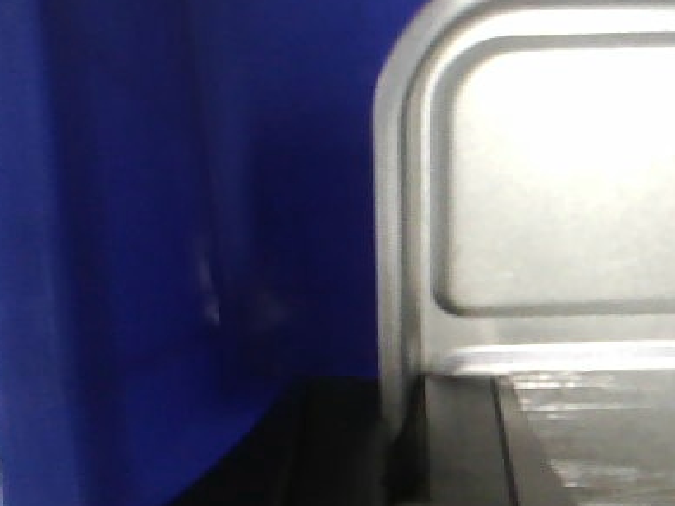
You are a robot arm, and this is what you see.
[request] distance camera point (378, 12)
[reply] approximately 318 mm
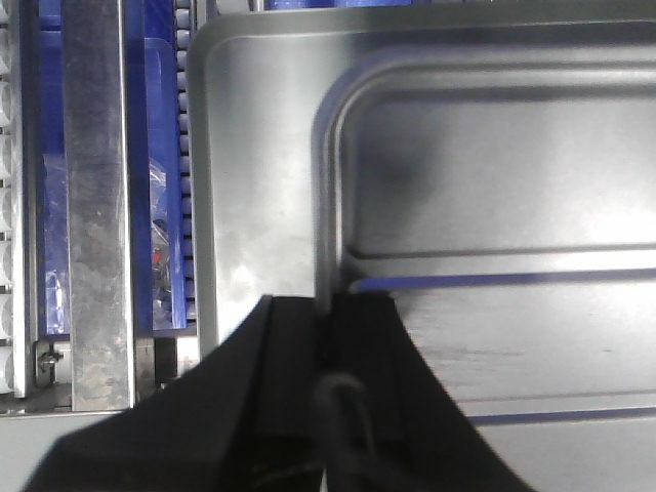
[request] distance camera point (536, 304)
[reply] approximately 144 mm
